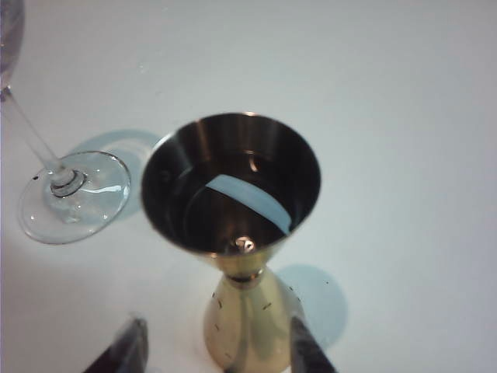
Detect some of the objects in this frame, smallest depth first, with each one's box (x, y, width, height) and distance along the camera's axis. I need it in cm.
1. gold metal jigger: [142, 113, 179, 260], 10.9 cm
2. clear wine glass: [0, 0, 130, 244], 23.3 cm

